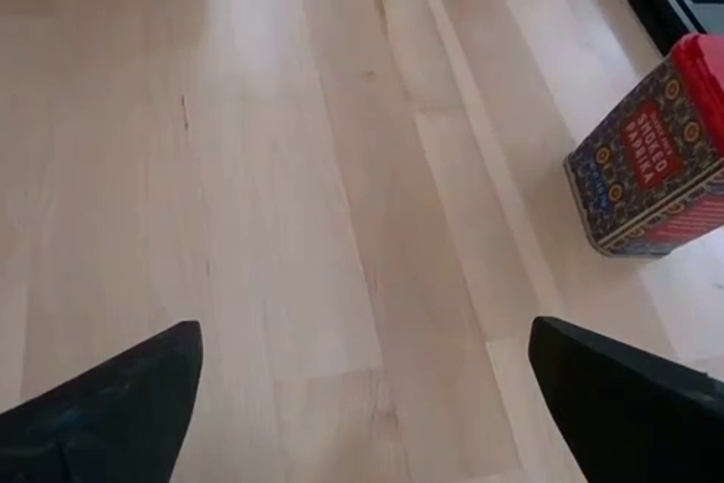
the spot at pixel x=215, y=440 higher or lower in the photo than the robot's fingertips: lower
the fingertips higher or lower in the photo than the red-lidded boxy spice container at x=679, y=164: lower
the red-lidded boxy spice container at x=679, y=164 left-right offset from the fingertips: 13.8 centimeters to the right
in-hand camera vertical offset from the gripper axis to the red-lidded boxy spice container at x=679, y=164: 2.7 centimeters up
